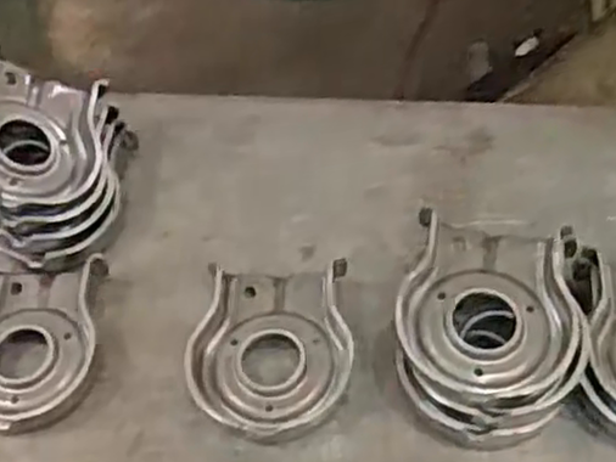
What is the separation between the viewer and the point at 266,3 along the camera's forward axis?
83.96 inches

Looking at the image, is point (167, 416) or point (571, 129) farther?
point (571, 129)

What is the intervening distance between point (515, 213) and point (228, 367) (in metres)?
0.238

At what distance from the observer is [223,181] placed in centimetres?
68.4

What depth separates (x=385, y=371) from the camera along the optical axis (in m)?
0.565

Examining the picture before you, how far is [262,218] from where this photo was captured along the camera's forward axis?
2.140ft

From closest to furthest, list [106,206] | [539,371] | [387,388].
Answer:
[539,371] < [387,388] < [106,206]

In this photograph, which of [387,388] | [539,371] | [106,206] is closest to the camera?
[539,371]

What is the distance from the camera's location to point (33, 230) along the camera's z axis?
592 mm

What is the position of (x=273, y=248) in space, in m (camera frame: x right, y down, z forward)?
(-0.025, 0.013, 0.622)

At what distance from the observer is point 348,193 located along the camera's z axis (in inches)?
26.28

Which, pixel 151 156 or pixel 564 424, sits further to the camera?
pixel 151 156

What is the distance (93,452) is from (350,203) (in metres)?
0.265

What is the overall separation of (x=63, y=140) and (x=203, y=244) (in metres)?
0.127

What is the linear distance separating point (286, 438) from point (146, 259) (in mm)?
183

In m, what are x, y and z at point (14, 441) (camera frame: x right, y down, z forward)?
(-0.185, 0.133, 0.531)

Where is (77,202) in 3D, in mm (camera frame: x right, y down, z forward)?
(-162, -20, 600)

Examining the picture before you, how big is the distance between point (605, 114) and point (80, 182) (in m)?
0.419

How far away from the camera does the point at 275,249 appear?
0.622 meters

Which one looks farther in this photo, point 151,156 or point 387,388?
point 151,156

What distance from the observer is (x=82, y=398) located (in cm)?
54.4

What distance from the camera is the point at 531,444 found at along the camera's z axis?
509 millimetres

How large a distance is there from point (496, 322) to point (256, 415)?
160 mm
